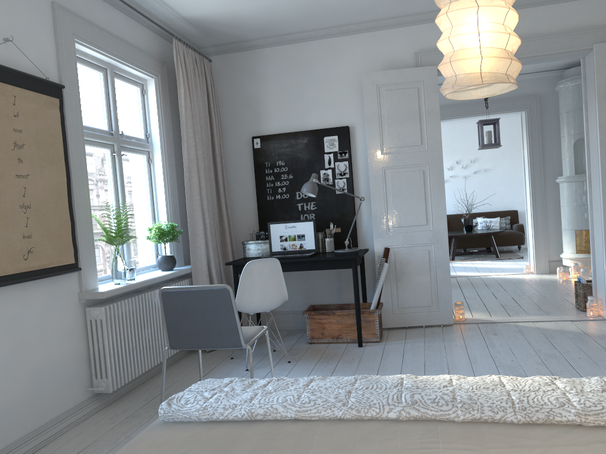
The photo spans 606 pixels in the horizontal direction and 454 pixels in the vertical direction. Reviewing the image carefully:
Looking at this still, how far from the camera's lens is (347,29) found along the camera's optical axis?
15.8 feet

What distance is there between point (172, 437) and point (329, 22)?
412cm

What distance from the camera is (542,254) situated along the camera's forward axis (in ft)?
24.3

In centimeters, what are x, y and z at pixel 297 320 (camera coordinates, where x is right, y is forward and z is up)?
(-6, 515, -83)

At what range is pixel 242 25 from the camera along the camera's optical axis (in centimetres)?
462

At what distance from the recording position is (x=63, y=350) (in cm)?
308

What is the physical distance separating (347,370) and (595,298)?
2507 mm

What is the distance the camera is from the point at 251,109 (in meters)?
5.14

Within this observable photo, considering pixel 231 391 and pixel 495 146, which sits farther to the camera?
pixel 495 146

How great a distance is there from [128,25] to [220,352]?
2727mm

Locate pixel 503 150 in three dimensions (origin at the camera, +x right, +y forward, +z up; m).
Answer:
(4.28, 11.22, 1.84)

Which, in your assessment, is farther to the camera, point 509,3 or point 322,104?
point 322,104

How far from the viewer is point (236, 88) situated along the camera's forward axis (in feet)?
16.9

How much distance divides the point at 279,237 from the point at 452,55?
2844 millimetres

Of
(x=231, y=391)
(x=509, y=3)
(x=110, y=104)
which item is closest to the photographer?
(x=231, y=391)

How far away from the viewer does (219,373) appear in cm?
387

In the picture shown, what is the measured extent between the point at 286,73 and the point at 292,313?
2.33 metres

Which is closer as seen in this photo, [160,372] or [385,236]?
[160,372]

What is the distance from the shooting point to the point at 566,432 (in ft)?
4.24

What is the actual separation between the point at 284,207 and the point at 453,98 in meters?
2.87

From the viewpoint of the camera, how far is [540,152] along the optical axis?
733cm

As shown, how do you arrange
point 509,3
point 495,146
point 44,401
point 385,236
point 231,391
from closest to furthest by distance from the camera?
point 231,391 → point 509,3 → point 44,401 → point 385,236 → point 495,146

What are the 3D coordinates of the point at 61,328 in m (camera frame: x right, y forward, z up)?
(-1.42, 3.08, -0.54)
